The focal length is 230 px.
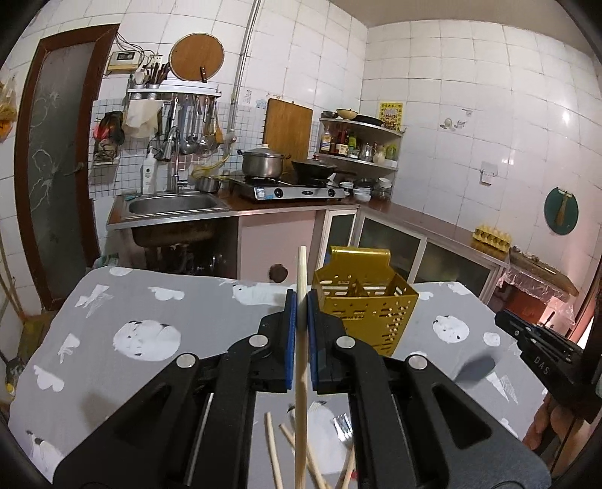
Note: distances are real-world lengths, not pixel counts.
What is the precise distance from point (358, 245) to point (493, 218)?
1.087 metres

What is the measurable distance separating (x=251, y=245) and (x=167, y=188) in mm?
655

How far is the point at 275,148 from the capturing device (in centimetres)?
162.1

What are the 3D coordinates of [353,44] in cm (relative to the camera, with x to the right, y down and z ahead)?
(51.8, -194.0, 166.7)

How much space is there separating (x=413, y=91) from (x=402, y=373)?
223.4cm

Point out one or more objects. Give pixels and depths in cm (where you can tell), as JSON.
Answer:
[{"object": "yellow perforated utensil caddy", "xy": [367, 305], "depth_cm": 29.0}, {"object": "fork", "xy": [342, 433], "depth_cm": 20.6}, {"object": "grey patterned tablecloth", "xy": [151, 301], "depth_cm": 36.2}, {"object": "single wooden chopstick", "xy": [301, 339]}]

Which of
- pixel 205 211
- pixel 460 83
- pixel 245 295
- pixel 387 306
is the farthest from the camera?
pixel 460 83

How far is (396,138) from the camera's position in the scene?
1.799 meters

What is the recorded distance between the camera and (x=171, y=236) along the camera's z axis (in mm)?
933

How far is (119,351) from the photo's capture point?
0.778 ft

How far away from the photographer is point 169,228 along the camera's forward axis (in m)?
0.915

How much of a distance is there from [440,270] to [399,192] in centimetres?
89.8

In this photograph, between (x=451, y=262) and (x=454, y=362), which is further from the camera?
(x=451, y=262)

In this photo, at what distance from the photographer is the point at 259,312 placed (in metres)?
0.406

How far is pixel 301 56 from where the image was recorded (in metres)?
1.442

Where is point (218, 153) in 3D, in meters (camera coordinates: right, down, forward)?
(-0.535, -0.557, 1.368)

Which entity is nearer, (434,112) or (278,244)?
(278,244)

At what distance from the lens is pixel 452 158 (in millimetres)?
1460
